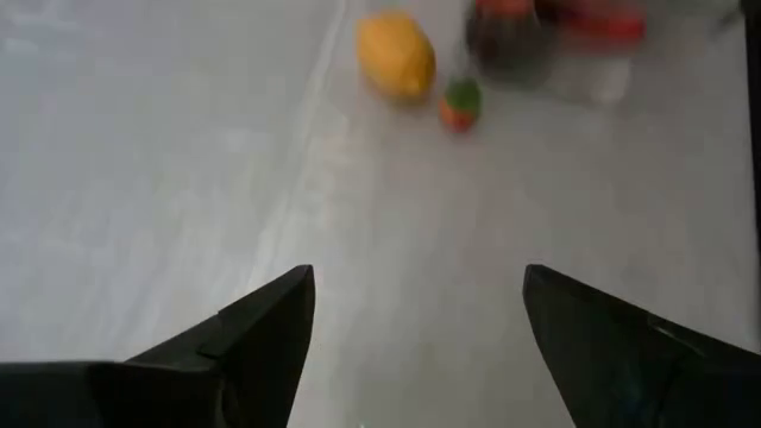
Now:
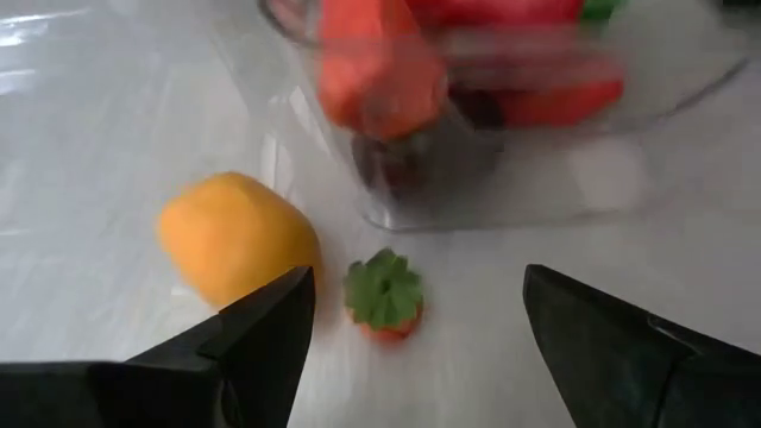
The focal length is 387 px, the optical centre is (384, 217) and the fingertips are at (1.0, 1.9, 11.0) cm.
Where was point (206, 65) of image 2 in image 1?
out of view
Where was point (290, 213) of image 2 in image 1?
[426, 43]
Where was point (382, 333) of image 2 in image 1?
[453, 120]
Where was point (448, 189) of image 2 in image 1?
[512, 62]
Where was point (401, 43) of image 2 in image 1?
out of view
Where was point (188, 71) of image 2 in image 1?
out of view
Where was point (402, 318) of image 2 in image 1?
[468, 107]
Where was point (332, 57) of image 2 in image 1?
out of view
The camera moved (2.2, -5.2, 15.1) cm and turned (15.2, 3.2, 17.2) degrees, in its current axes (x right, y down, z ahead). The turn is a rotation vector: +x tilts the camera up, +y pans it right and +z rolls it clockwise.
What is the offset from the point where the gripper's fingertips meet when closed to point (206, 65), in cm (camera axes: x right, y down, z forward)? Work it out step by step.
Same point in image 1: out of view, so can't triangulate
Estimated depth ≈ 25.7 cm
Right of the camera ≈ -12.0 cm
Down from the camera ≈ -10.2 cm
Offset = (right, down, depth) − fingertips = (-12.0, -10.2, 25.7) − (1.0, 1.9, 11.0) = (-13.0, -12.1, 14.7) cm
Would the fingertips close on that exact spot? no
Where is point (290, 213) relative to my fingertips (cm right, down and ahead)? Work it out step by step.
Same point in image 1: (426, 43)
Lens distortion: small
Without the rotation = (426, 43) rotated by (-15.2, -3.2, -17.2) degrees = (368, 153)
Shift in x = 368 − 290 = 78 px
Pixels from centre = 368 − 384 = -16 px
Depth = (focal length × move right − pixels from centre × move ahead) ÷ shift = (387 × 2.2 − (-16) × 15.1) ÷ 78 = (851.4 − (-241.6)) ÷ 78 = 1093 ÷ 78 = 14.0 cm
Right of the camera = (x − centre x) × depth ÷ focal length = (290 − 384) × 14.0 ÷ 387 = -3.4 cm
Down from the camera = (y − centre y) × depth ÷ focal length = (213 − 217) × 14.0 ÷ 387 = -0.1 cm
Offset = (right, down, depth) − fingertips = (-3.4, -0.1, 14.0) − (1.0, 1.9, 11.0) = (-4.4, -2.0, 3.0) cm
Would the fingertips close on that exact spot? no
